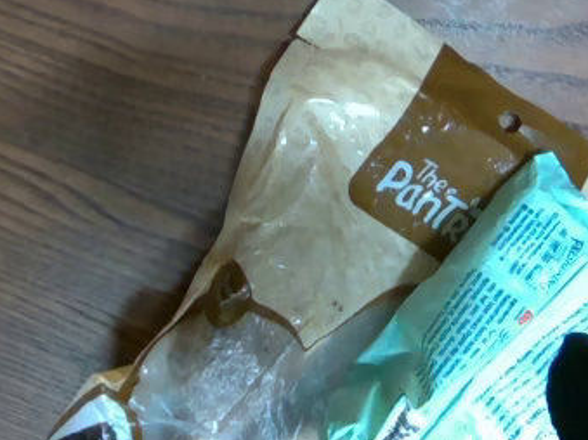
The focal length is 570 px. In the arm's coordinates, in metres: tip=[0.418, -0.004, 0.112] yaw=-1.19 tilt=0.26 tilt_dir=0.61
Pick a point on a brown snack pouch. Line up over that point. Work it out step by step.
Brown snack pouch: at (351, 224)
Going straight down, the gripper lands at: (261, 213)
Offset right in the picture ≈ 0.030 m
Offset up in the picture ≈ -0.004 m
Picture right, in the arm's axes = (cos(yaw), sin(yaw)) = (cos(-1.19), sin(-1.19)) = (0.372, -0.928)
Picture up, in the arm's axes = (-sin(yaw), cos(yaw)) = (0.928, 0.372)
Move = offset right · picture right + offset up · picture up = 0.030 · (0.372, -0.928) + (-0.004) · (0.928, 0.372) = (0.007, -0.029) m
Goal = tip + move = (0.418, -0.004) + (0.007, -0.029) = (0.425, -0.033) m
Length of the move = √(0.007² + (-0.029)²) = 0.030 m
Lined up before the move (within 0.02 m)? 0.030 ≥ 0.02, so no
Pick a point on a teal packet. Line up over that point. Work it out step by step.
Teal packet: at (524, 321)
Going straight down, the gripper lands at: (261, 213)
Offset right in the picture ≈ 0.082 m
Offset up in the picture ≈ -0.029 m
Picture right, in the arm's axes = (cos(yaw), sin(yaw)) = (cos(-1.19), sin(-1.19)) = (0.372, -0.928)
Picture up, in the arm's axes = (-sin(yaw), cos(yaw)) = (0.928, 0.372)
Move = offset right · picture right + offset up · picture up = 0.082 · (0.372, -0.928) + (-0.029) · (0.928, 0.372) = (0.004, -0.087) m
Goal = tip + move = (0.418, -0.004) + (0.004, -0.087) = (0.422, -0.091) m
Length of the move = √(0.004² + (-0.087)²) = 0.087 m
Lined up before the move (within 0.02 m)? 0.087 ≥ 0.02, so no
